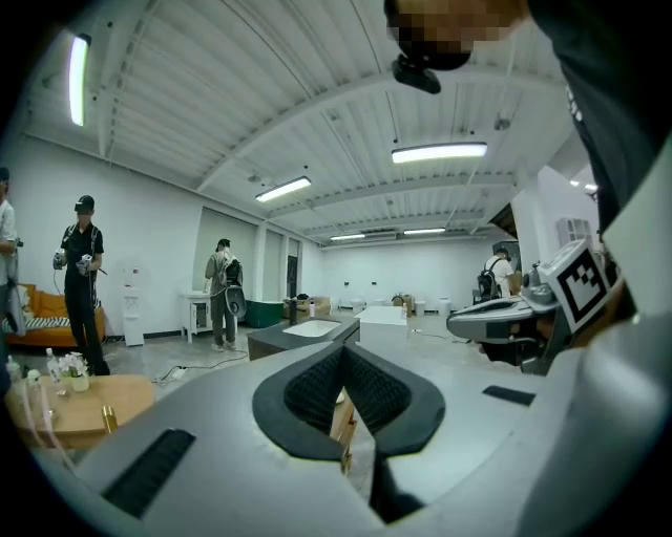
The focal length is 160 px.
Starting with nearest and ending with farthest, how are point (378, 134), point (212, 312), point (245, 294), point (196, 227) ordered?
point (378, 134), point (212, 312), point (196, 227), point (245, 294)

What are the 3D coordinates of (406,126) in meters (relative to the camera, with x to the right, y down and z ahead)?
(0.791, -1.655, 1.416)

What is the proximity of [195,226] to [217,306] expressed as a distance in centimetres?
177.1

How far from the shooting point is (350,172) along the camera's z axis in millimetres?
2393

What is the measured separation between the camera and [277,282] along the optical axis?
15.010 ft

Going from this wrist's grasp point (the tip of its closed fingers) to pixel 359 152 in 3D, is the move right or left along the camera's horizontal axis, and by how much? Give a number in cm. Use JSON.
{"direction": "right", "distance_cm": 27.5}

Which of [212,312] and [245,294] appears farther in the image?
[245,294]

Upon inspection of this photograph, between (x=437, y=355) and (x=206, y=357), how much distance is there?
3.232m

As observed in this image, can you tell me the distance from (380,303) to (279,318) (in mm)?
3186

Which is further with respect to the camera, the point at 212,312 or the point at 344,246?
the point at 344,246

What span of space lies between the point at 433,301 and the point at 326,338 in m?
5.054

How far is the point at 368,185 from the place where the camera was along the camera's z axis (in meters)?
2.728

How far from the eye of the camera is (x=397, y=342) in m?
1.803

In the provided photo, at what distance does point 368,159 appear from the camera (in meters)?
2.075

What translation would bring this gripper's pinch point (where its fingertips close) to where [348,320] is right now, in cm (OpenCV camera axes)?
(6.5, 39.6, 118.4)

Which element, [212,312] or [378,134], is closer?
[378,134]

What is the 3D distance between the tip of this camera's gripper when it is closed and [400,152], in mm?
2066

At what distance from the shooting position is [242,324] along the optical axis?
3198mm

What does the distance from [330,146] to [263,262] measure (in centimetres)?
318.8

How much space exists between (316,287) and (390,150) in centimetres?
463.1

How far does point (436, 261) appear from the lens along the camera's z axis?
473.5cm

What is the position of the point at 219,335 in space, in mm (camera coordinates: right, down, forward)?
(-1775, 1016, 1935)

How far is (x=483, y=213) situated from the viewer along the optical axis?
3148 millimetres

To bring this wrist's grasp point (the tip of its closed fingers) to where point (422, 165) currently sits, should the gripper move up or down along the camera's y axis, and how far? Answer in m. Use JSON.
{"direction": "up", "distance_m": 1.645}

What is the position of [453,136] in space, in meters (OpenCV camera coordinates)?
(1.435, -1.650, 1.406)

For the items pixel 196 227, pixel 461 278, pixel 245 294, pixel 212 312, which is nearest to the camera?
pixel 212 312

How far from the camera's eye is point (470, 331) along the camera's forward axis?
14.5 cm
